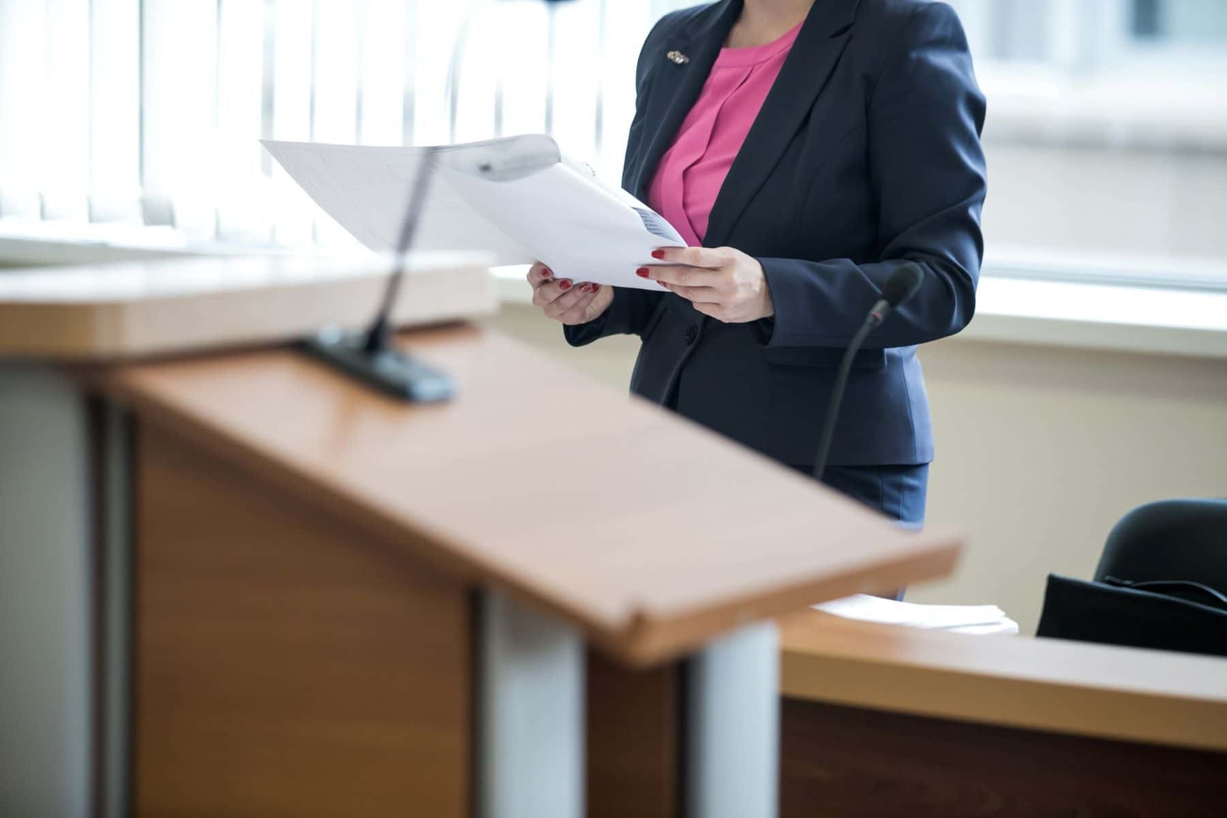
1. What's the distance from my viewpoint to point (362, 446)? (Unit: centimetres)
165 centimeters
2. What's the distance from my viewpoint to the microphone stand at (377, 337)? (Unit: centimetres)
178 centimeters
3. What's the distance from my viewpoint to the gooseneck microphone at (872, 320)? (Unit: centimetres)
249 centimeters
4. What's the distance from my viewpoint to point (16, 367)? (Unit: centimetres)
170 centimeters
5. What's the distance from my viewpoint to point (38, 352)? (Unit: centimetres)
166 centimeters
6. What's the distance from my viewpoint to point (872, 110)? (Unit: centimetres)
288 centimeters
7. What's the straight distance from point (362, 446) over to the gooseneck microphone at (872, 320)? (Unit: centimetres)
100 centimeters
